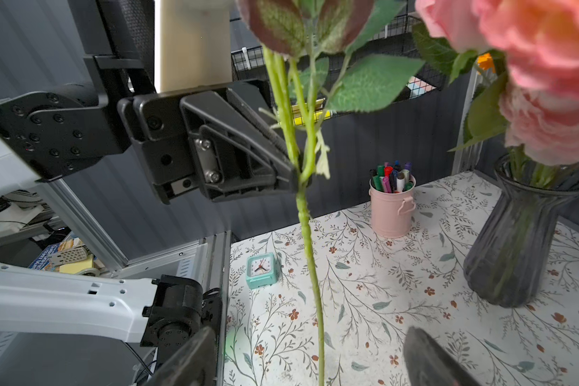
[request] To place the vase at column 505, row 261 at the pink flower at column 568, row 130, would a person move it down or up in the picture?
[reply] up
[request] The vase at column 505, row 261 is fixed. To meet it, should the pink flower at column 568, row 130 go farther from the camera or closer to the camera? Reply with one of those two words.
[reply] farther
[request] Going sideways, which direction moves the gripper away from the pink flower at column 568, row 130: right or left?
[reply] left
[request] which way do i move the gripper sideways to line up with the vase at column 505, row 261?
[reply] right
